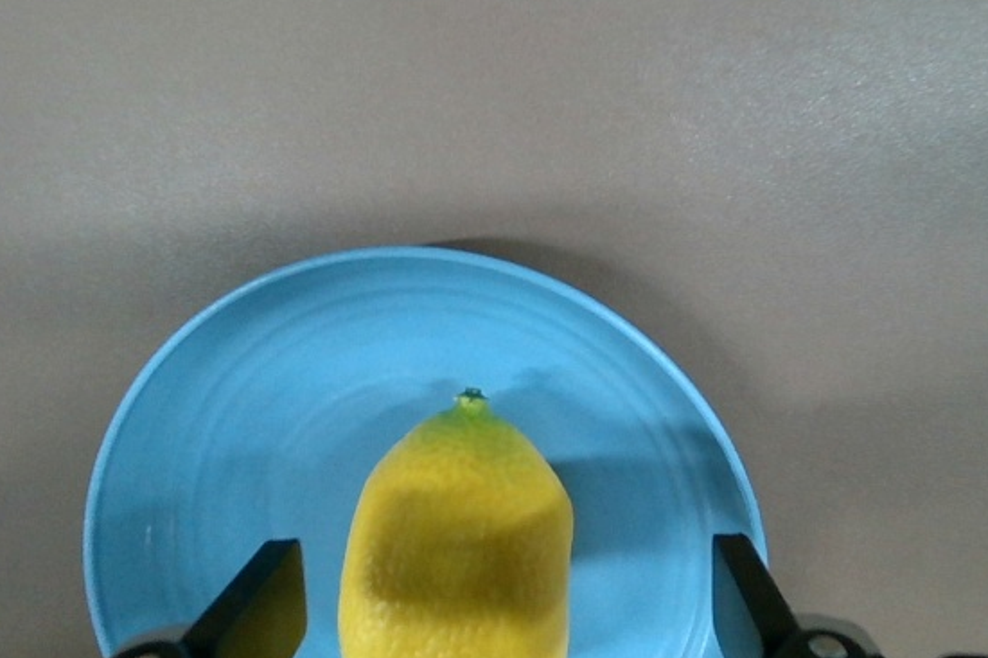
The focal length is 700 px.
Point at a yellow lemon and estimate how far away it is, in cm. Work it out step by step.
Pixel: (457, 561)
Edge pixels: (345, 556), (570, 556)
Size in the image = 570 − 345 = 225 px
Real size ≈ 5.5 cm
Depth = focal length × real size / size in the image = 700 × 5.5 / 225 = 17.1 cm
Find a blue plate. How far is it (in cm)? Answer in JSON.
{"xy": [248, 417], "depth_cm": 20.7}
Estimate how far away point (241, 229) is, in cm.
21.3
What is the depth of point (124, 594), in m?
0.207
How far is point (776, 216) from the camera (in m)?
0.201
